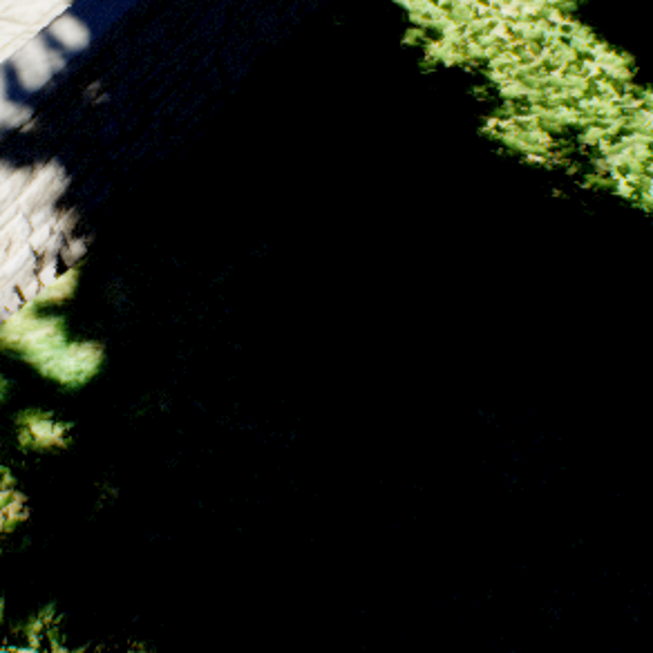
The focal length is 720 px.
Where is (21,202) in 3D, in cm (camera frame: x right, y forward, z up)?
(-145, 319, 58)

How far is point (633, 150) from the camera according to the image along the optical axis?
4639mm

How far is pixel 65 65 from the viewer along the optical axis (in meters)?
3.04

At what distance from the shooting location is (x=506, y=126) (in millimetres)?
4718

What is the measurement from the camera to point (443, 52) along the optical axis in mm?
5066

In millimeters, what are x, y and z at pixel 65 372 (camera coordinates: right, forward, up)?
(-1250, 3377, -214)

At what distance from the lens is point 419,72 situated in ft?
16.3

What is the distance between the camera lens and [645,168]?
450 cm

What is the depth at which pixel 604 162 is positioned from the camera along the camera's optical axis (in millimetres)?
4626

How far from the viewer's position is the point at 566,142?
15.2 feet

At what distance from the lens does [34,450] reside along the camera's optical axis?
10.3 feet
